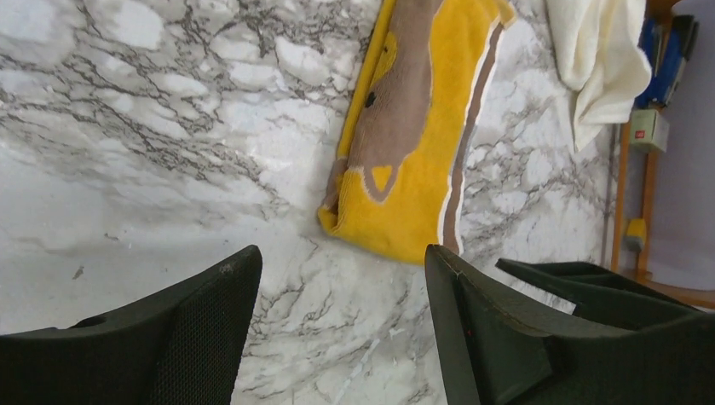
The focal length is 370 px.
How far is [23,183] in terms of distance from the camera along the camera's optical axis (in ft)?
0.498

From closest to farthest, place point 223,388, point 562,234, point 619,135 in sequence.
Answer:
1. point 223,388
2. point 562,234
3. point 619,135

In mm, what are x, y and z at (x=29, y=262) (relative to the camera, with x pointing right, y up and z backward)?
(-138, -25, -154)

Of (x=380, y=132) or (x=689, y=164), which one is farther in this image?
(x=689, y=164)

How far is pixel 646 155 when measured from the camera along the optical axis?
694 mm

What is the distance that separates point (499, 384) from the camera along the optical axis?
7.4cm

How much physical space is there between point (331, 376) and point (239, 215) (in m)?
0.136

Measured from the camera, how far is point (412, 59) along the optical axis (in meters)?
0.255

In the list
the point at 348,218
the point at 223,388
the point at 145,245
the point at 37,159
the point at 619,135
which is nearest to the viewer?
the point at 223,388

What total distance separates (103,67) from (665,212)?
89.2cm

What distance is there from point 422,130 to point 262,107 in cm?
12.3

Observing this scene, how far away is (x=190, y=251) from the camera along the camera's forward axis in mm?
195

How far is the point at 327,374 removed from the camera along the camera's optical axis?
26.0 cm

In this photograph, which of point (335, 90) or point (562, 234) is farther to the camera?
point (562, 234)

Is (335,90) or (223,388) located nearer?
(223,388)

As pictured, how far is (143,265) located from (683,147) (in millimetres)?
884

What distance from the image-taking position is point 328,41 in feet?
0.794

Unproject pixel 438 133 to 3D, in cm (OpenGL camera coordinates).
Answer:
(6.5, 5.5, -29.5)

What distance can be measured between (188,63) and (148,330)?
0.525 ft

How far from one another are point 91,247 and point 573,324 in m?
0.190

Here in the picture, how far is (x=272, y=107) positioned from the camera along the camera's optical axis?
22.0cm

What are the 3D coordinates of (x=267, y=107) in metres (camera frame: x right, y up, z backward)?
(-0.053, 0.056, -0.218)

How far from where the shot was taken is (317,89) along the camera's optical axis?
9.42 inches
